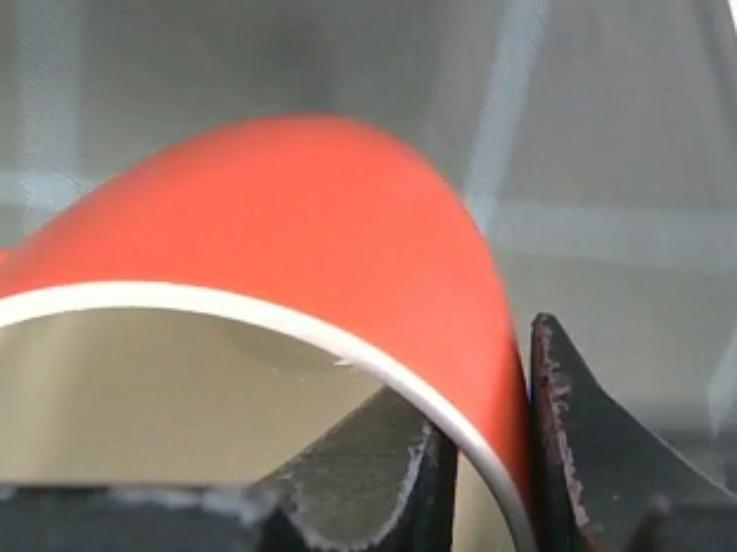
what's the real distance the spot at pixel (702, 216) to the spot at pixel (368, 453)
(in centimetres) 20.4 centimetres
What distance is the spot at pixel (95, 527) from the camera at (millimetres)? 36 millimetres
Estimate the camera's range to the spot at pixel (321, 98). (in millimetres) 236 millimetres
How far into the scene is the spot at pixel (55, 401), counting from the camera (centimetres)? 15.0 centimetres
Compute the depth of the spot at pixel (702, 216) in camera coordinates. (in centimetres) 26.9 centimetres
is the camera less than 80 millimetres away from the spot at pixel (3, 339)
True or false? false
